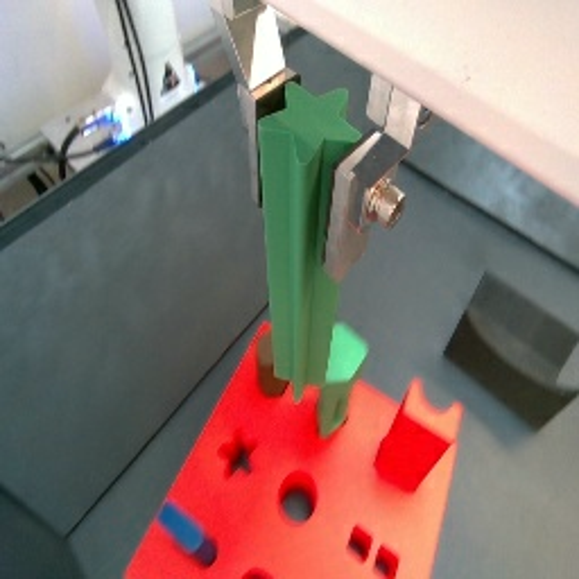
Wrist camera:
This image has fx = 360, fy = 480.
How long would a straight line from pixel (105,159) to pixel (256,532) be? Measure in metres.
About 0.364 metres, straight-line.

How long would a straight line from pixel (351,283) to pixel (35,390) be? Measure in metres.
About 0.390 metres, straight-line.

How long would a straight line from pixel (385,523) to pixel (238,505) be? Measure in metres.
About 0.135 metres, straight-line.

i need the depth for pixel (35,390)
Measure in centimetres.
About 34.3 centimetres.

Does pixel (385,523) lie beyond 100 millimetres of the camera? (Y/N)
Y

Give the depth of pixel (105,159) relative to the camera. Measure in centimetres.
Pixel (105,159) sits about 43.2 centimetres away.

